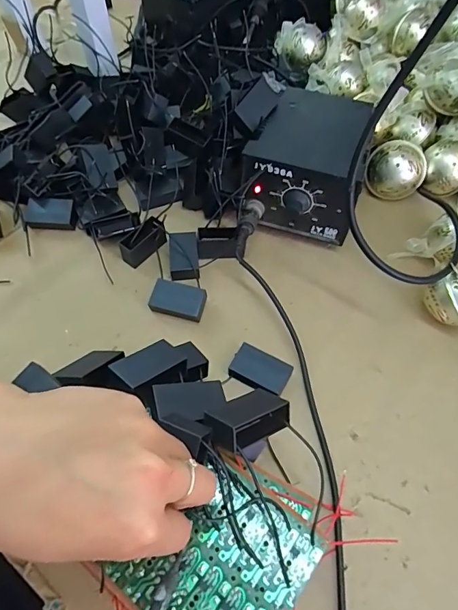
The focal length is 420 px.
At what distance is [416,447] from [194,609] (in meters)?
0.21

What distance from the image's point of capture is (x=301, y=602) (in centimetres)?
28.5

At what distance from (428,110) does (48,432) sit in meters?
0.51

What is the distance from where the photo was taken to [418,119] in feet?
1.56

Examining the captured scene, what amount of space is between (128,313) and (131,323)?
1.2 centimetres

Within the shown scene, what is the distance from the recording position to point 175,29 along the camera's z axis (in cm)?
62.3

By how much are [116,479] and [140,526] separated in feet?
0.07

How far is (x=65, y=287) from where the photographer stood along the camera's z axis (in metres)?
0.41

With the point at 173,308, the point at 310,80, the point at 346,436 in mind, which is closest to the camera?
the point at 346,436

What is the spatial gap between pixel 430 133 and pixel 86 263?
404 millimetres

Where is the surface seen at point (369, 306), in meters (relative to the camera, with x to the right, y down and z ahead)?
(0.135, 0.002, 0.404)

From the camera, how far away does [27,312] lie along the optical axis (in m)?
0.40

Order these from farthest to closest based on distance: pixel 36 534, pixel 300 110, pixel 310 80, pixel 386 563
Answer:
pixel 310 80, pixel 300 110, pixel 386 563, pixel 36 534

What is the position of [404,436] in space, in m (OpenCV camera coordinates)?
(0.141, 0.106, 0.340)

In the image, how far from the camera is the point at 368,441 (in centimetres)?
33.8

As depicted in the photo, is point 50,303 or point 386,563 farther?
point 50,303

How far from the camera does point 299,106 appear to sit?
430mm

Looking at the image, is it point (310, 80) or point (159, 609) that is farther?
point (310, 80)

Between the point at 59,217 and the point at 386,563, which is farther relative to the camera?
the point at 59,217

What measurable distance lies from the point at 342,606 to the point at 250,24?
0.69 m

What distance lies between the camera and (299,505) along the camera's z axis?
26.9 centimetres

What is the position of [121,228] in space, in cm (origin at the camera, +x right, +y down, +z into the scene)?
(-11.0, -7.8, 43.1)

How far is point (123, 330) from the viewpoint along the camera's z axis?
1.279ft
